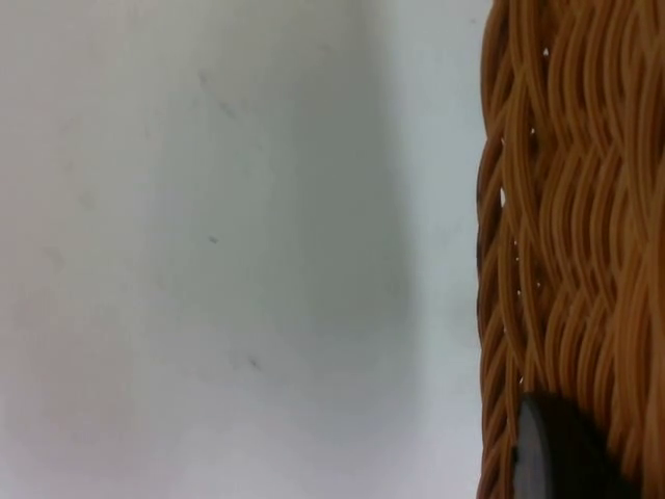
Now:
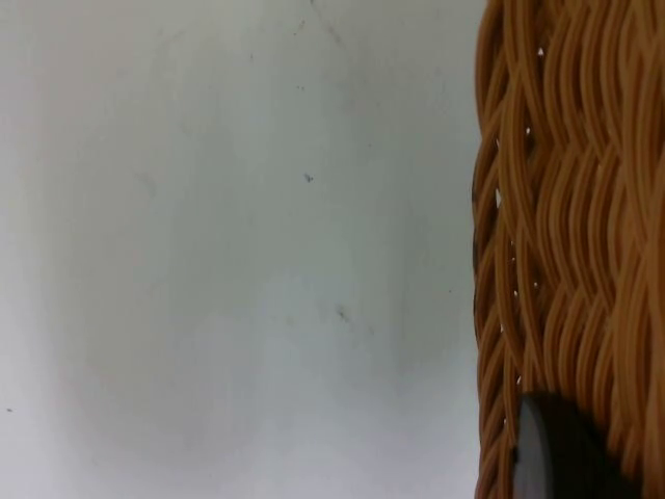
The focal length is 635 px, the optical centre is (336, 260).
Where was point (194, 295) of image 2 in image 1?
[107, 355]
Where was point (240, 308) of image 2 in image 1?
[152, 363]
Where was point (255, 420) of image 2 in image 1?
[172, 470]
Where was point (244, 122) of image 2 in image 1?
[148, 192]
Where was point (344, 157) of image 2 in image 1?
[245, 218]
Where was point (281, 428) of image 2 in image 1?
[198, 476]
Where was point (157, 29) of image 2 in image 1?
[61, 116]
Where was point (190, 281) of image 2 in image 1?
[102, 341]
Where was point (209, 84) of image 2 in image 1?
[113, 161]
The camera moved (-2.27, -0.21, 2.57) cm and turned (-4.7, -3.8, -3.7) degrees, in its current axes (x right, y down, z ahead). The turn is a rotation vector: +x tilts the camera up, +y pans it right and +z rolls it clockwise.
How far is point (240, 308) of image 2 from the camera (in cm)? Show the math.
Same point in image 1: (152, 363)
Lens distortion: small
Without the rotation = (152, 363) rotated by (4.7, 3.8, 3.7) degrees = (194, 298)
Disparity in x = 194 - 240 = -46 px
Pixels from centre = 194 - 336 = -142 px
Depth = (focal length * move right - pixels from centre * move ahead) / disparity = (635 * (-2.27) - (-142) * 2.57) / (-46) = (-1441.45 - (-364.94)) / (-46) = -1076.51 / (-46) = 23.4 cm
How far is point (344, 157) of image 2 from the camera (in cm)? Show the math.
Same point in image 1: (245, 218)
Lens distortion: small
Without the rotation = (245, 218) rotated by (4.7, 3.8, 3.7) degrees = (292, 161)
Disparity in x = 292 - 344 = -52 px
Pixels from centre = 292 - 336 = -44 px
Depth = (focal length * move right - pixels from centre * move ahead) / disparity = (635 * (-2.27) - (-44) * 2.57) / (-52) = (-1441.45 - (-113.08)) / (-52) = -1328.37 / (-52) = 25.5 cm
